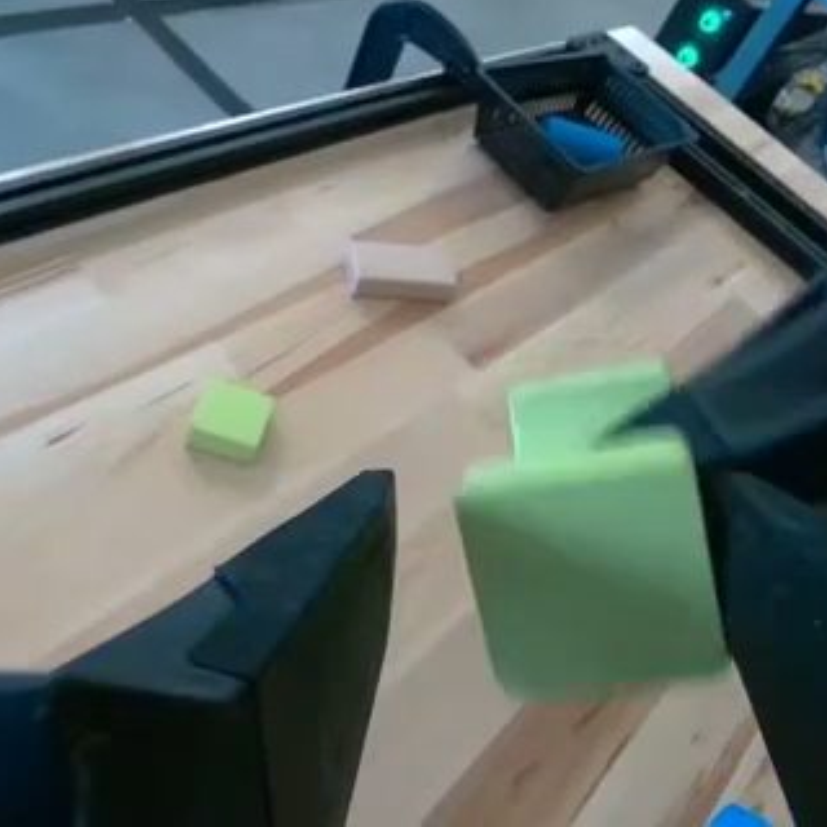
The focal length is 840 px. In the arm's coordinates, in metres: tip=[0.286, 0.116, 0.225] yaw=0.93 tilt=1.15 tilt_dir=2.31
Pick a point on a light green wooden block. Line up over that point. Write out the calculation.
Light green wooden block: pixel (593, 554)
Where the gripper would land: (566, 515)
Error right in the image ≈ 0.004 m
Error up in the image ≈ -0.005 m
Image right, in the arm's axes = (cos(yaw), sin(yaw)) = (cos(0.93), sin(0.93)) = (0.598, 0.802)
Image up, in the arm's axes = (-sin(yaw), cos(yaw)) = (-0.802, 0.598)
Move = error right × image right + error up × image up = 0.004 × (0.598, 0.802) + (-0.005) × (-0.802, 0.598) = (0.006, 0.000) m
Target = tip + move = (0.286, 0.116) + (0.006, 0.000) = (0.292, 0.116) m
Distance to move = √(0.006² + 0.000²) = 0.006 m
Lined up to begin with (within 0.02 m)? 0.006 < 0.02, so yes
